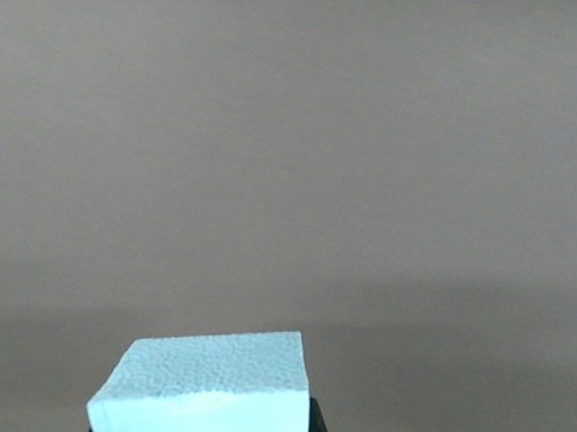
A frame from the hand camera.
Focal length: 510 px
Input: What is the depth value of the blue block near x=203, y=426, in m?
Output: Looks like 0.121 meters.
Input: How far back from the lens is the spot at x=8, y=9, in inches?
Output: Roughly 12.9 inches from the viewpoint.
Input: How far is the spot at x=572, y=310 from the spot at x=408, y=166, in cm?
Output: Approximately 15.7 centimeters.
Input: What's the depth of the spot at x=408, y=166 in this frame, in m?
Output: 0.353 meters from the camera.
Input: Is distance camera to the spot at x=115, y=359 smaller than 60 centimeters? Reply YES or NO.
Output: YES
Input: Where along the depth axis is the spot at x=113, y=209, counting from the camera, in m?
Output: Roughly 0.345 meters.
